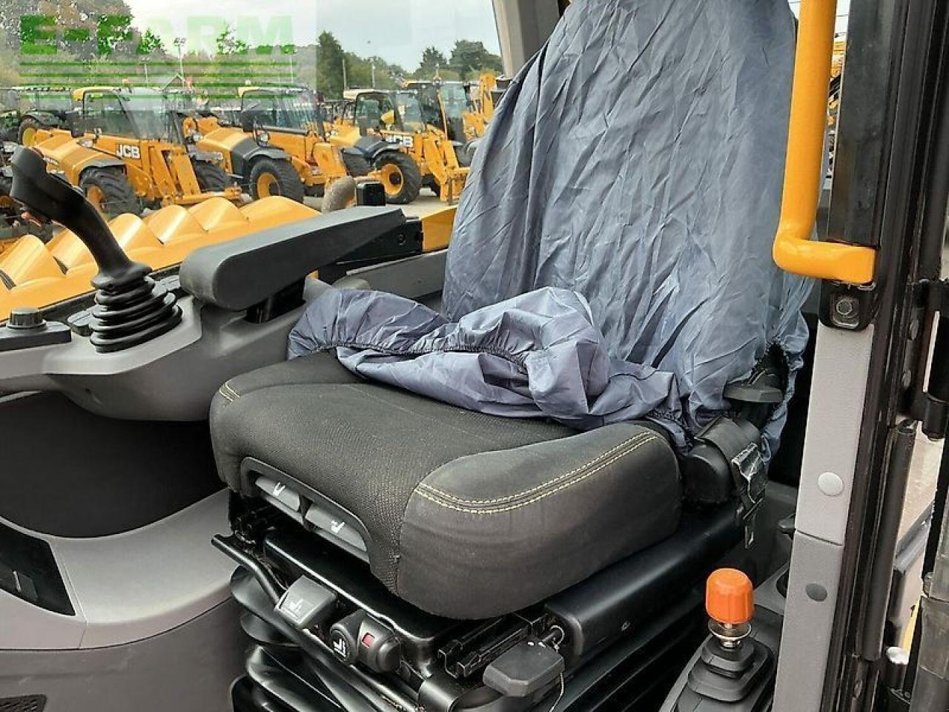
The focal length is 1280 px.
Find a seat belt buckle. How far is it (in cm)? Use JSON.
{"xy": [749, 486], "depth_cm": 139.3}
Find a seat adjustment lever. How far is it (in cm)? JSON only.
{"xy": [524, 670], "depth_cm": 124.0}
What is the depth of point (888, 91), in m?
1.02
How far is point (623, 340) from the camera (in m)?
1.64
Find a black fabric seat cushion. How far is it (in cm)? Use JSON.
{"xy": [451, 482], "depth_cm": 124.6}
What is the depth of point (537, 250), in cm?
177.3
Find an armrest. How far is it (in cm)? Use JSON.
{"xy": [280, 255], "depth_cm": 165.8}
